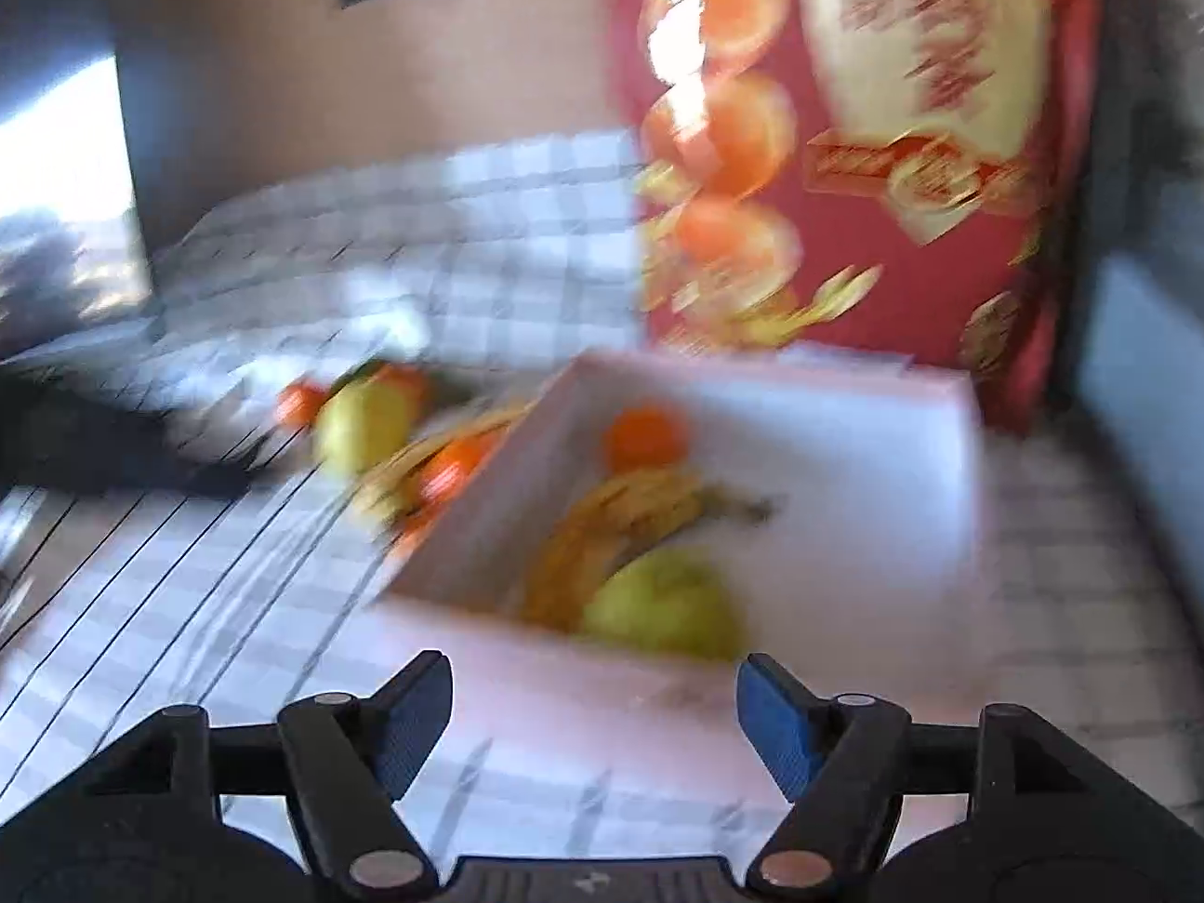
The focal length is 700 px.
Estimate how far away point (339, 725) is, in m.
0.089
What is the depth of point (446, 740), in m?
0.251
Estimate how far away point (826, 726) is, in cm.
9.2
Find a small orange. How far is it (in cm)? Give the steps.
Pixel: (648, 434)
Opposite edges: (604, 442), (687, 429)
Size in the image = √((687 - 604)² + (442 - 429)²) = 84 px
Real size ≈ 4.3 cm
Depth = focal length · real size / size in the image = 700 · 4.3 / 84 = 35.8 cm
